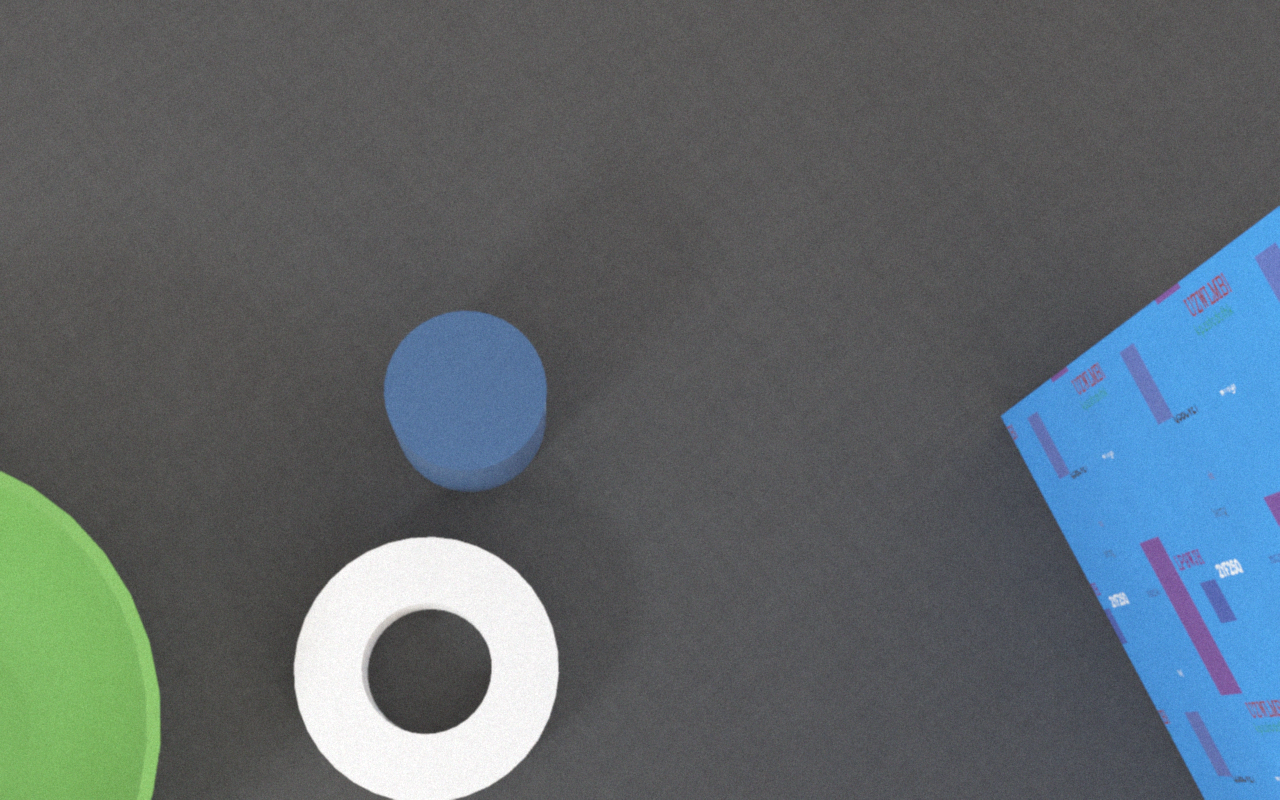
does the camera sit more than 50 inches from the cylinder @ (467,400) no
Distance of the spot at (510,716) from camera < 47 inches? yes
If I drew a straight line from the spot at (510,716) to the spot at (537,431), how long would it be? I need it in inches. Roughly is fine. 3
